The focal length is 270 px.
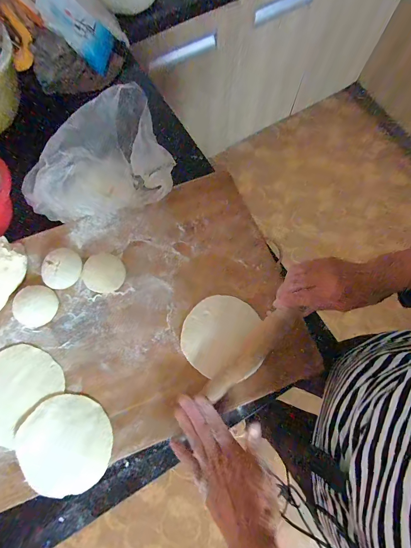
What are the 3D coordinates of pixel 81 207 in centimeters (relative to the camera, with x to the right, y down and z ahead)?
(-21.8, -11.7, 47.5)

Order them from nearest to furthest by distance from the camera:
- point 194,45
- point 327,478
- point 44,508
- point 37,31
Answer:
point 327,478, point 44,508, point 37,31, point 194,45

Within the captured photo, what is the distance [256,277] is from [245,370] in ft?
0.499

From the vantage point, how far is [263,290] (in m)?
0.454

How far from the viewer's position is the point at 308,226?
1.444 ft

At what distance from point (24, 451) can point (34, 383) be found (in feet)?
0.301

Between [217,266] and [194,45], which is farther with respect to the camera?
[194,45]

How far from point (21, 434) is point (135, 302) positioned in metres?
0.248

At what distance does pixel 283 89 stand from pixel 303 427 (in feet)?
3.547

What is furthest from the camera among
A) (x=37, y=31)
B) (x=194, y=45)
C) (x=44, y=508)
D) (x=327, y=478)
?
(x=194, y=45)

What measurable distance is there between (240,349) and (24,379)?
0.338m

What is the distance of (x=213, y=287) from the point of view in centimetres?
46.2

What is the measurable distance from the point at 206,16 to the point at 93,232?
72.7 cm

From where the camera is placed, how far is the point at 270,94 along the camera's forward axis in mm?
1020

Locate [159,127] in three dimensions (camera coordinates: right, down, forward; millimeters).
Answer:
(-80, -254, 470)

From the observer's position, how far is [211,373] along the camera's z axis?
1.366 ft

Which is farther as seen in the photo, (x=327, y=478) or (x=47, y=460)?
(x=47, y=460)

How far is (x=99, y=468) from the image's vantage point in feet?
1.262

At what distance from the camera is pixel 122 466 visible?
0.408m

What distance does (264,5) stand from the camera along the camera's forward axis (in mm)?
787

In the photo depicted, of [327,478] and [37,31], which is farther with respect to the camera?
[37,31]

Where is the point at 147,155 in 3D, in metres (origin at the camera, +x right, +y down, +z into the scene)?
(-0.100, -0.206, 0.471)

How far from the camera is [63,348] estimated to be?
435 millimetres
